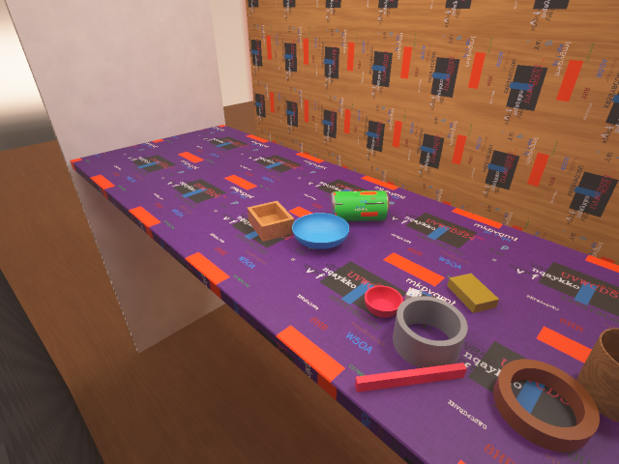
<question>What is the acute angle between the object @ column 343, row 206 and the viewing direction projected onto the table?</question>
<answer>~88 degrees</answer>
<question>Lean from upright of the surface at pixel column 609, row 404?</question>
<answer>~3 degrees</answer>
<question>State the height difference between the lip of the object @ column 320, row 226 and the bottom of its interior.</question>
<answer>~3.1 cm</answer>
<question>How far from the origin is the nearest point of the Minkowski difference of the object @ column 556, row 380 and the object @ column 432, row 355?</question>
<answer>~5.1 cm</answer>
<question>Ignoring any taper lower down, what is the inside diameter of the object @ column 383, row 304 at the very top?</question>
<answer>~5.4 cm</answer>
